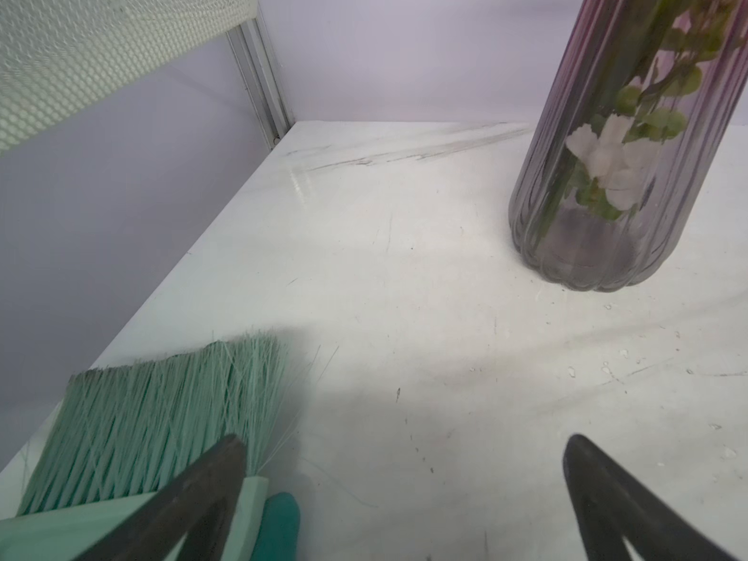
(1) Is the vase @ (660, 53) less than 0.12 m from the gripper's fingertips?
Solution: no
